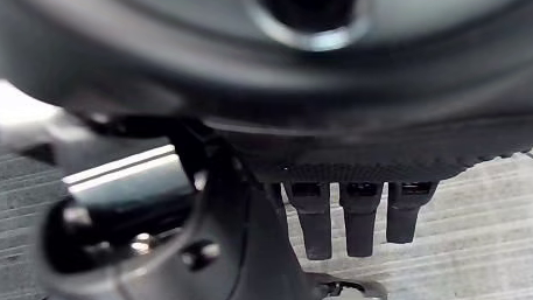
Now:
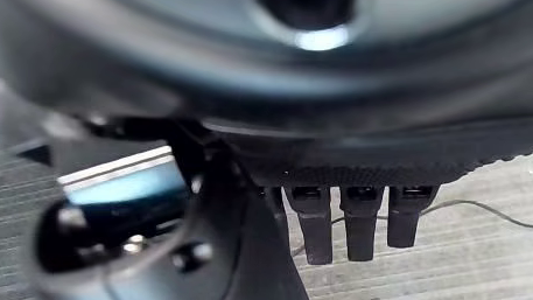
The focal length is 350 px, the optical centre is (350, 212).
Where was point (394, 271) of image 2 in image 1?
hidden
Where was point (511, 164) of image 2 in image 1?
out of view
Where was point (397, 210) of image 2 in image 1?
on the gripper
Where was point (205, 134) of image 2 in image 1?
on the gripper
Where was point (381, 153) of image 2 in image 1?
on the gripper
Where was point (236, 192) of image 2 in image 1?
on the gripper
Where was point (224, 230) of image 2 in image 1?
on the gripper
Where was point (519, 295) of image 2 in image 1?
out of view
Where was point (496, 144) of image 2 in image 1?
on the gripper
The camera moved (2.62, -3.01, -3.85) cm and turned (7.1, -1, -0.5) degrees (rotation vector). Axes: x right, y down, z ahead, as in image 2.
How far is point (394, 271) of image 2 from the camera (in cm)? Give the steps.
Same point in image 1: hidden, so can't triangulate
Estimated depth ≈ 66.0 cm
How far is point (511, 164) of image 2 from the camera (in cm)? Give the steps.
Same point in image 1: out of view, so can't triangulate
Estimated depth ≈ 66.2 cm
